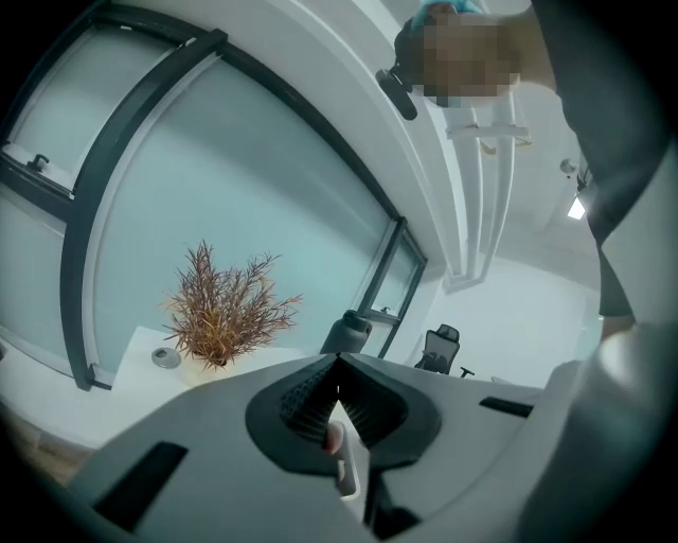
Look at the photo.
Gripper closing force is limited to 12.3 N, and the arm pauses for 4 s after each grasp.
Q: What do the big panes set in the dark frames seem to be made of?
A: They seem to be made of frosted glass.
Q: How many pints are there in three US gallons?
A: There are 24 US pints in three US gallons.
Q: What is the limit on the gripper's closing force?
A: 12.3 N
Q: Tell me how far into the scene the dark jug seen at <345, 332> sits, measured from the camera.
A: Around 0.52 m.
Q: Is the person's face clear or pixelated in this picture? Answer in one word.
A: Pixelated
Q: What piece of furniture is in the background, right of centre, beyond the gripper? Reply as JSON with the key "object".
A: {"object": "office chair"}
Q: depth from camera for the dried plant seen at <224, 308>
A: 0.23 m from the camera.
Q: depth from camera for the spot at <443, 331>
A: I'd say 1.84 m.
